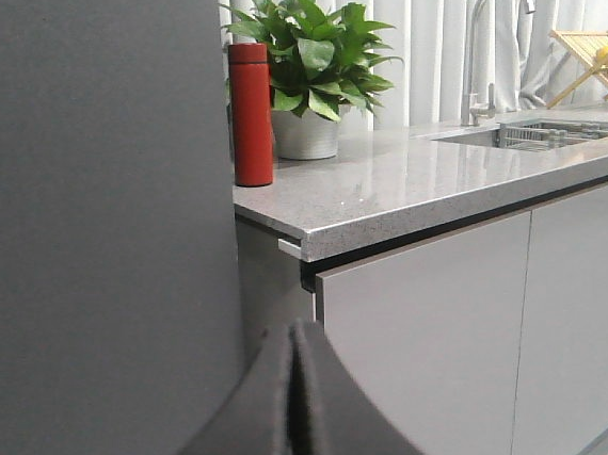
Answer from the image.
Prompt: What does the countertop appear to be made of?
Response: The countertop appears to be made of polished, speckled stone or a similar composite.

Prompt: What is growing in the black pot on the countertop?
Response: The pot is actually white, and it holds a plant with broad leaves.

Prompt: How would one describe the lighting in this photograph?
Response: The scene is lit brightly and fairly evenly, with soft reflections on the countertop.

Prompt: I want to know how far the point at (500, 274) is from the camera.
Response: 96.4 centimetres.

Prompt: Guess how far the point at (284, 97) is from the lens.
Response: 111.0 centimetres.

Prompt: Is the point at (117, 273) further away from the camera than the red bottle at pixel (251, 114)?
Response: No.

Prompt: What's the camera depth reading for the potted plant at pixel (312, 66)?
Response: 106.9 centimetres.

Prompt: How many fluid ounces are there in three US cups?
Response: There are 24 US fluid ounces in three US cups.

